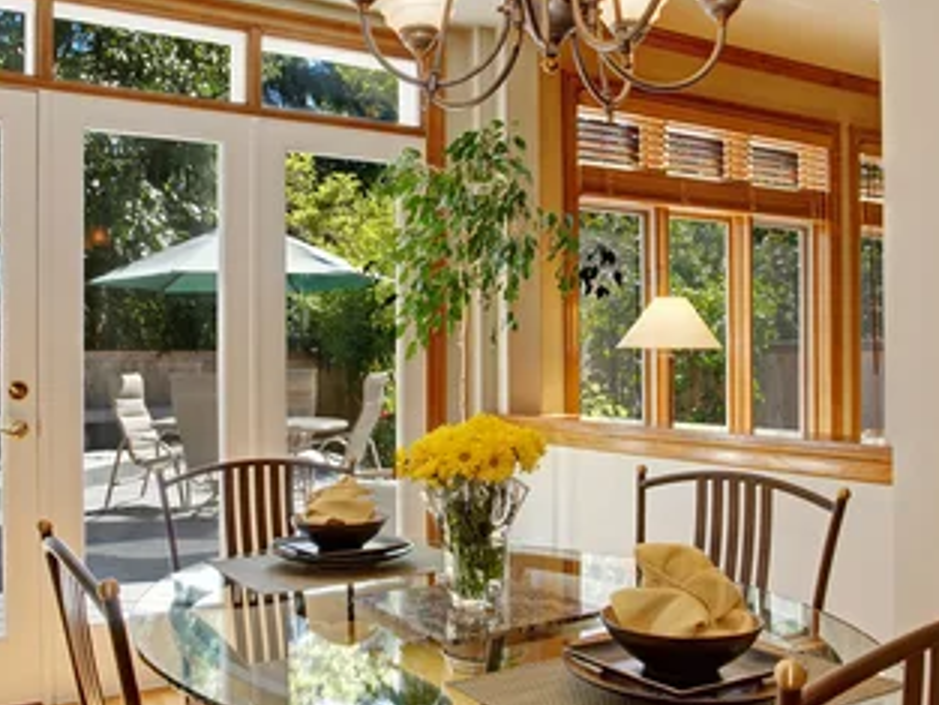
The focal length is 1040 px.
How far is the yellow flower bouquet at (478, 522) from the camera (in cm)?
188.4
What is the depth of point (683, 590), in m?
1.484
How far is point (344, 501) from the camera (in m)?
2.312
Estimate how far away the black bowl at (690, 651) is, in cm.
143.3
